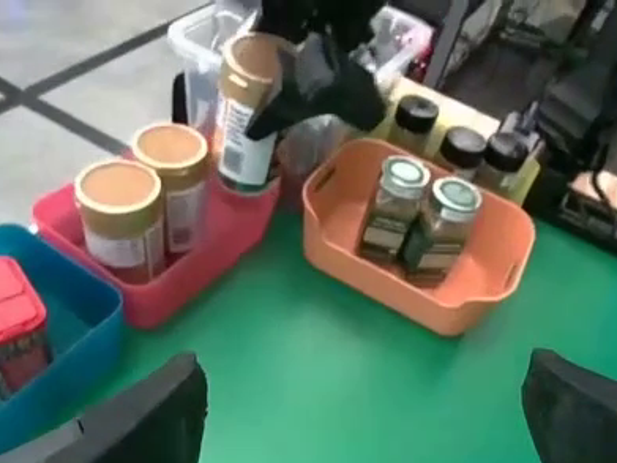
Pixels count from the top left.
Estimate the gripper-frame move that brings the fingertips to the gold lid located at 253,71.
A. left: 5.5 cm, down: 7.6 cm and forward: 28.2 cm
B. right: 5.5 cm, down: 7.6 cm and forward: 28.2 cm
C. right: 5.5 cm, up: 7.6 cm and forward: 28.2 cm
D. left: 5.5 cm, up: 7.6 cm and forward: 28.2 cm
D.
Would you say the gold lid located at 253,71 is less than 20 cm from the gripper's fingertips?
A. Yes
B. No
B.
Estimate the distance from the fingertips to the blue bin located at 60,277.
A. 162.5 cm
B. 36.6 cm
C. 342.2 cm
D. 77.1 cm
B.
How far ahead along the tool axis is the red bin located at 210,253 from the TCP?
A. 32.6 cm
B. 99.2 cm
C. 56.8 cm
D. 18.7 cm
A.
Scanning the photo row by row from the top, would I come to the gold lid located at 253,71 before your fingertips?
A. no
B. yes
B.
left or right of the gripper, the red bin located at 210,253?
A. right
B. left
B.
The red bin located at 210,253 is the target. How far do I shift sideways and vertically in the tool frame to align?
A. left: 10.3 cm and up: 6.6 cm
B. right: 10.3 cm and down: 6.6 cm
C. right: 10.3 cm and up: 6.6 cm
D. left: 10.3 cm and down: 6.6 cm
D.
